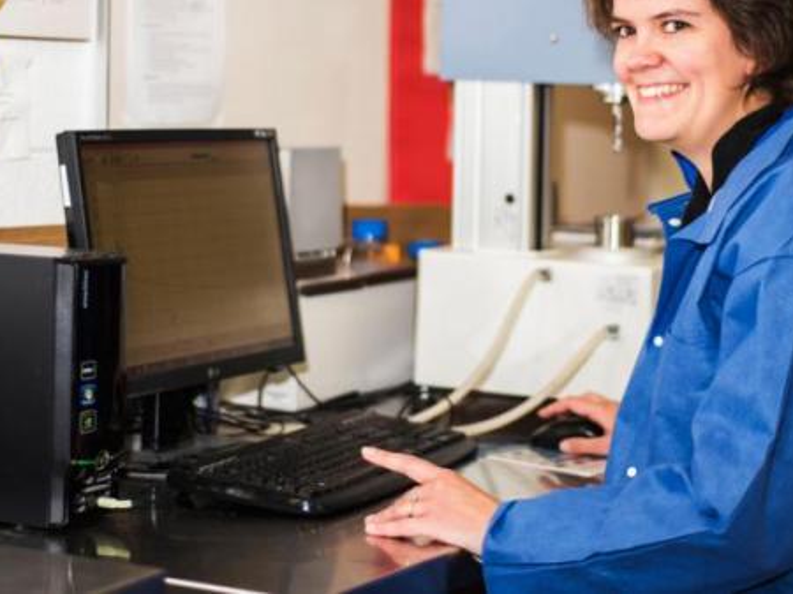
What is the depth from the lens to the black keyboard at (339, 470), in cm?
175.6
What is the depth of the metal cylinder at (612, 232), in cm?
238.7
